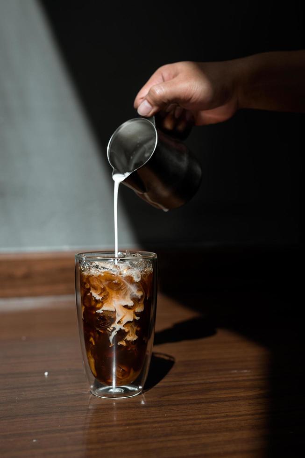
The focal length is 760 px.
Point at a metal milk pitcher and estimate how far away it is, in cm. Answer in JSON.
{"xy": [153, 163], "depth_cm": 79.6}
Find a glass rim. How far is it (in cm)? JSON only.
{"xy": [113, 257], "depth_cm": 72.6}
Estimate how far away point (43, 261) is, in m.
1.194
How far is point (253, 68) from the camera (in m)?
0.929
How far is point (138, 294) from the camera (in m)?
0.701
